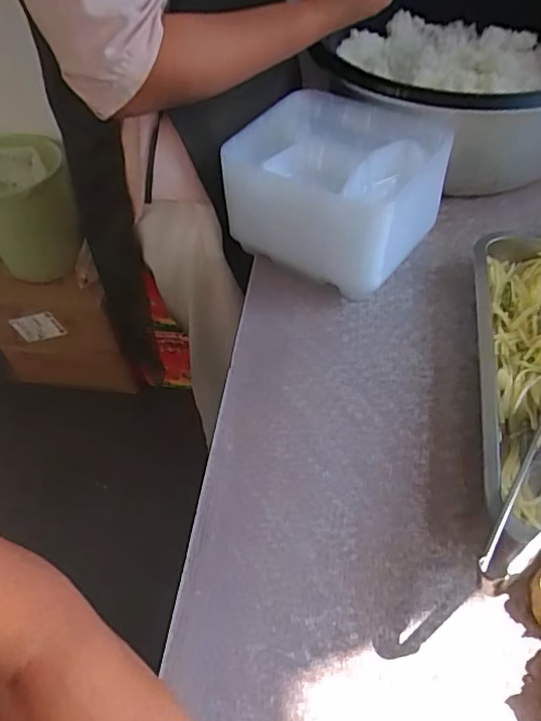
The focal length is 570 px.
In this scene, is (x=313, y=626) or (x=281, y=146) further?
(x=281, y=146)

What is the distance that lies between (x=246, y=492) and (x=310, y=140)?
380mm

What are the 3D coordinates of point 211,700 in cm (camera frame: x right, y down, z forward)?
(-4.3, 25.1, 40.8)

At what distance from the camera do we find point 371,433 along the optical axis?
54.6 cm

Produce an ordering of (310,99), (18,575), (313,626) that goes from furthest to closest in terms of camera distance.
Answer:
(310,99) > (313,626) > (18,575)

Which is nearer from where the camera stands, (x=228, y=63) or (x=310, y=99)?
(x=228, y=63)

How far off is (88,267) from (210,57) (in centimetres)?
88.1

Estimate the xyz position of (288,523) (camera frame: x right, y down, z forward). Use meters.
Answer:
(0.016, 0.144, 0.497)

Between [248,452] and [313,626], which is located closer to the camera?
[313,626]

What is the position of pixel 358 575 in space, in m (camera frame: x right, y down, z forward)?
(0.073, 0.178, 0.462)

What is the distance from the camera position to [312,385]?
0.59 metres

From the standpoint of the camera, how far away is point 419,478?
51.4cm

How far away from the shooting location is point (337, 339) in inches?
24.64

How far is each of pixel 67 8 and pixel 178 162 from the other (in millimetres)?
187

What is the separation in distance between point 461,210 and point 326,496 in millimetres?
427

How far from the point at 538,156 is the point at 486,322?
24.2 cm

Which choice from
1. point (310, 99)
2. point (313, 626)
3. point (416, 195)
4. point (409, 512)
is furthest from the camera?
point (310, 99)

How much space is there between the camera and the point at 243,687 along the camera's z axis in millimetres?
413

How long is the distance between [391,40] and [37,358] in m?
1.15

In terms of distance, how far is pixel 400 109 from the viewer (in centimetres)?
64.6

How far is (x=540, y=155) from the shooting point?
2.284ft

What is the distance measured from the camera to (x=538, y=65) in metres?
0.79

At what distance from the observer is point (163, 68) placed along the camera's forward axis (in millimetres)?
541
